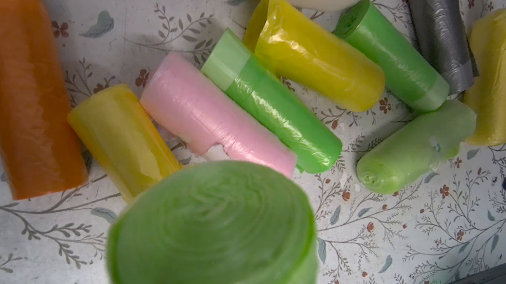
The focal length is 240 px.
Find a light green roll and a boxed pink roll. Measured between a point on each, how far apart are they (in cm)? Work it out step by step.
Light green roll: at (415, 82), depth ≈ 26.5 cm
Boxed pink roll: at (182, 100), depth ≈ 17.2 cm
Offset across the image ≈ 24.1 cm
Depth offset = 26.5 - 17.2 = 9.3 cm
Distance = √(offset across the image² + depth offset²) = √(24.1² + 9.3²) = 25.8 cm
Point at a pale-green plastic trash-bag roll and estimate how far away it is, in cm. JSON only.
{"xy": [410, 153], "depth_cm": 24.9}
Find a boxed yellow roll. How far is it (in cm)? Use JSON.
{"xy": [500, 31], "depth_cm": 30.2}
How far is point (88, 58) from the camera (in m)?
0.19
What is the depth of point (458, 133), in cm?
27.2
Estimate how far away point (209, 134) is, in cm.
18.2
